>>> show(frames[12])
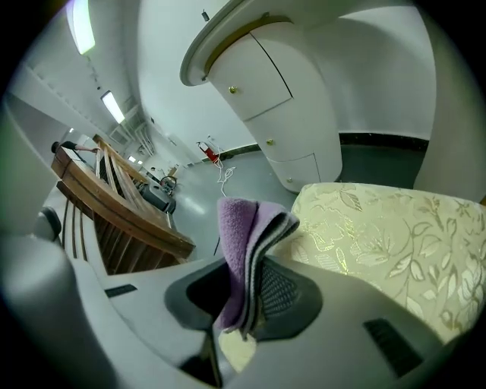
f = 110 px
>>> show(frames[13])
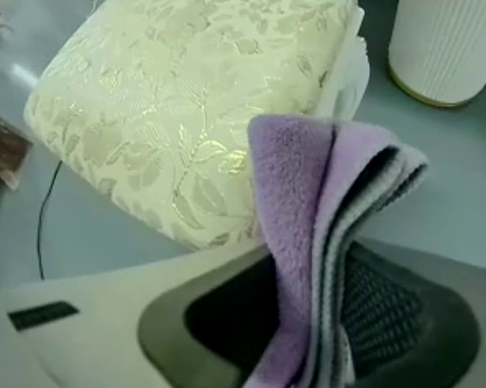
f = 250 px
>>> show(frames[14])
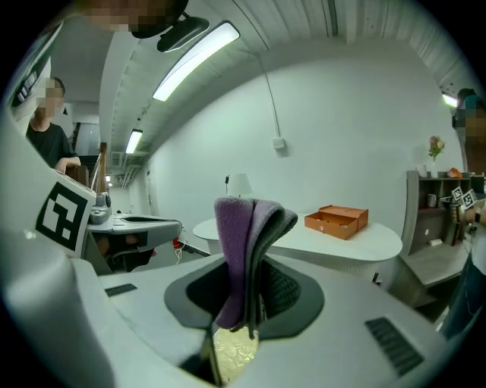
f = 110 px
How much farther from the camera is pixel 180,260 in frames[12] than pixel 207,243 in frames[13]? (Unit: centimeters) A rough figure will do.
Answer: 69 centimetres
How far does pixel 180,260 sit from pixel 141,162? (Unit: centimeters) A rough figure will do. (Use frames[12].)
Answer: 560 centimetres
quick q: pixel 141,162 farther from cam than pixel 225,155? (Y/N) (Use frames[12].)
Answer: Y
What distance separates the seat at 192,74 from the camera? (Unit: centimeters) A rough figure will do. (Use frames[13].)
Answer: 16 centimetres
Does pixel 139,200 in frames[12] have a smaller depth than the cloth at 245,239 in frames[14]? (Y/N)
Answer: N
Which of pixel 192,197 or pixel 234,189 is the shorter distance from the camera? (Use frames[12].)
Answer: pixel 234,189
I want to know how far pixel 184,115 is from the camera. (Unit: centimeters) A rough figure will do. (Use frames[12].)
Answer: 142 centimetres
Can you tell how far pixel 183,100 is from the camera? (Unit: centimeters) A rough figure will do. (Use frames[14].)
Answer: 149 centimetres
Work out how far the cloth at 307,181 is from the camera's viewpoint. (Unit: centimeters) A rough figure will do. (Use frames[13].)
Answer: 9 centimetres
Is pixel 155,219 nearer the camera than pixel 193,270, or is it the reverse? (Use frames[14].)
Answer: pixel 193,270
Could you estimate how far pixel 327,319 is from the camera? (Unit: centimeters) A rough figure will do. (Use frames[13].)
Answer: 10 centimetres
